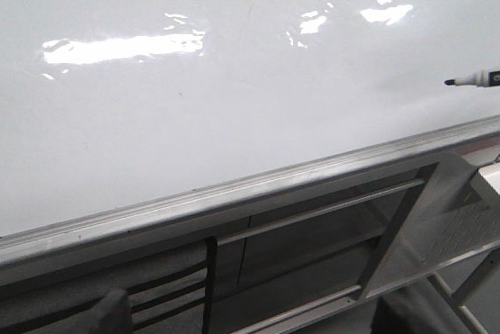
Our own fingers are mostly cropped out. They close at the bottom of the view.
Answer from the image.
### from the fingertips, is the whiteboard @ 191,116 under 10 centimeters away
No.

